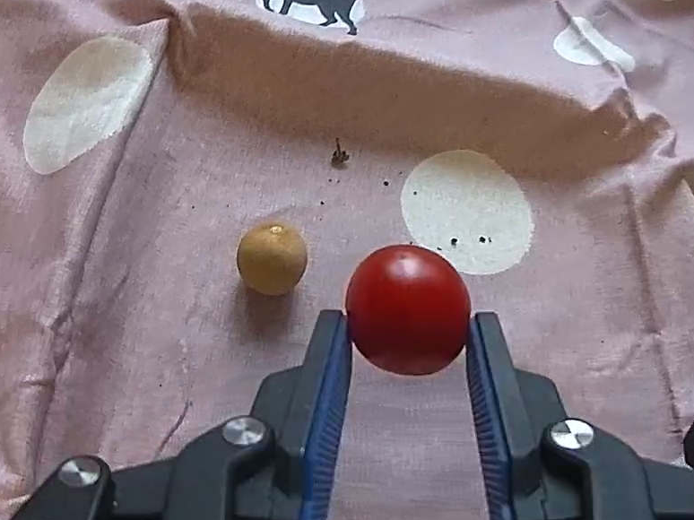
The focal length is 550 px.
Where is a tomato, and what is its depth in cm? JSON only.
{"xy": [407, 323], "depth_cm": 11.2}
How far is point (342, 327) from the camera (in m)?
0.116
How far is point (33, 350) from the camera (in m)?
0.132
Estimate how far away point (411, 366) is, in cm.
11.5
